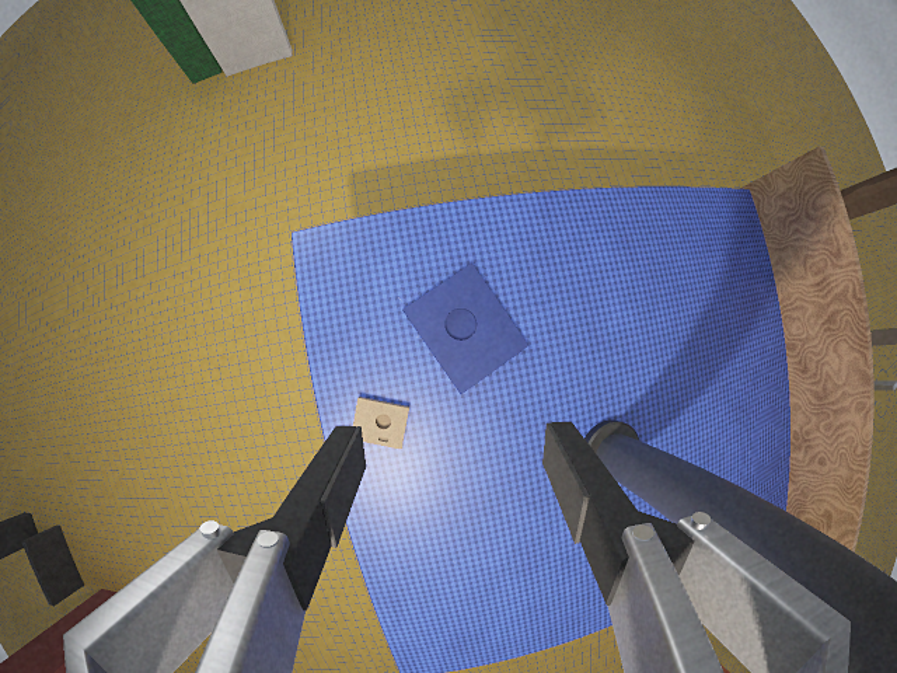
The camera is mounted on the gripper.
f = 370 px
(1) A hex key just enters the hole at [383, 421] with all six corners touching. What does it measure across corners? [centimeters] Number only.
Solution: 1.9
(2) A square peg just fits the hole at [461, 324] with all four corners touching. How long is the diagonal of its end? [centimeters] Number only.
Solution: 4.0
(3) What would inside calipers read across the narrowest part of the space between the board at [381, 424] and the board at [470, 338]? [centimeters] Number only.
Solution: 6.1
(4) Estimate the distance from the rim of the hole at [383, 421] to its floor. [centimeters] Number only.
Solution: 0.9
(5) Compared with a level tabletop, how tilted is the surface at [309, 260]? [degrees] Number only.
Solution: 0
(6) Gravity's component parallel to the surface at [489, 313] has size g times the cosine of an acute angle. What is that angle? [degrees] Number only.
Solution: 90
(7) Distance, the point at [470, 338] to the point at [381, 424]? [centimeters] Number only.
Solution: 15.2
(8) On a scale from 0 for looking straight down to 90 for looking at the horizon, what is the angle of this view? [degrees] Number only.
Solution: 6
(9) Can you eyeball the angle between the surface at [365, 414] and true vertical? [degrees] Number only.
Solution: 90
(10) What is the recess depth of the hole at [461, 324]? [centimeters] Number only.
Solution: 0.7
